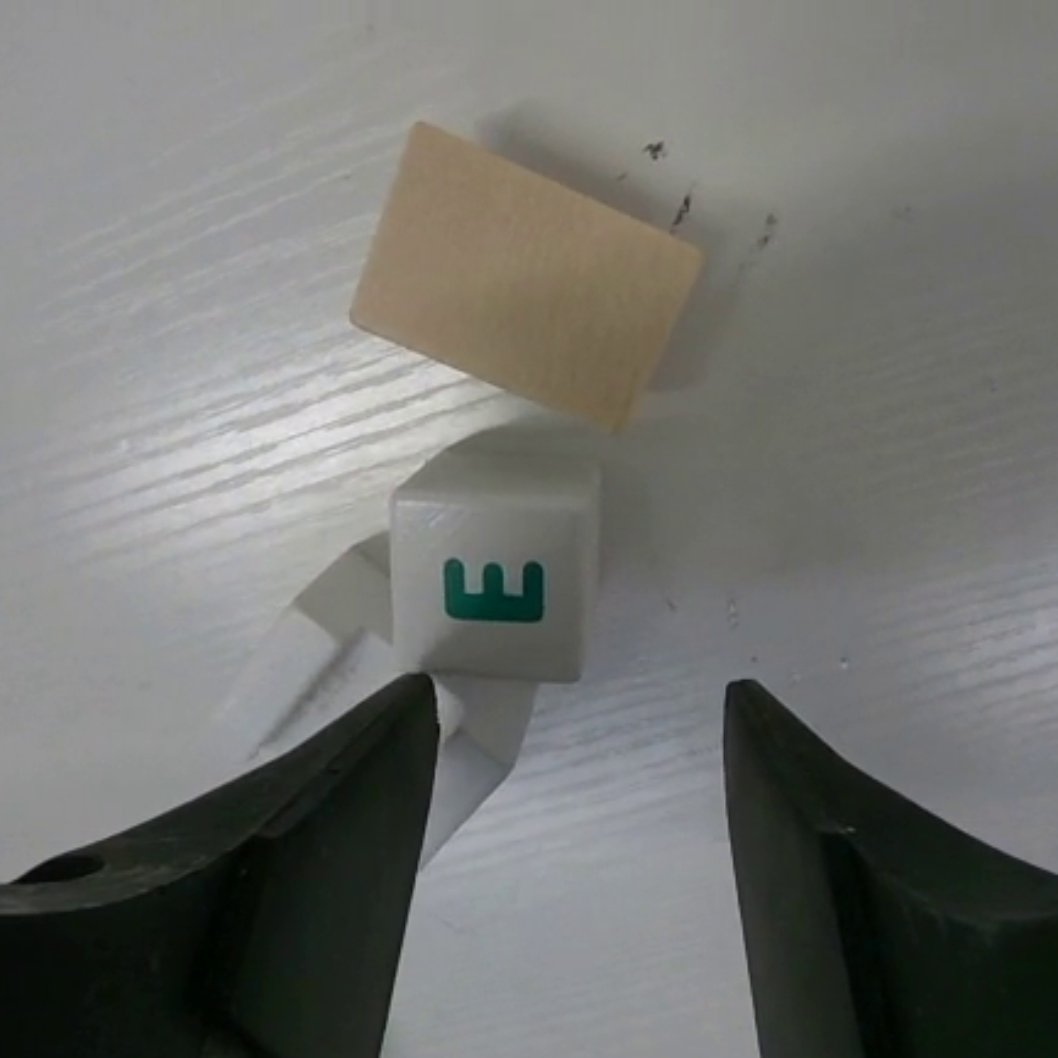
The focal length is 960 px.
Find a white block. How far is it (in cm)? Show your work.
Position in the image: (489, 531)
Endpoints: (391, 560), (596, 572)
Span in the image = sqrt((596 - 391)^2 + (572 - 560)^2) = 205 px
True span: about 3.1 cm
Distance = focal length * true span / span in the image = 960 * 3.1 / 205 = 14.5 cm
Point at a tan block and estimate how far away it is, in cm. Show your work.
Position in the image: (502, 274)
Endpoints: (381, 220), (666, 343)
Span in the image = sqrt((666 - 381)^2 + (343 - 220)^2) = 310 px
True span: about 4.4 cm
Distance = focal length * true span / span in the image = 960 * 4.4 / 310 = 13.6 cm
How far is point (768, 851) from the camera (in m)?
0.109
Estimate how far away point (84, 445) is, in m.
0.172
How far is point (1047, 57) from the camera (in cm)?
14.1
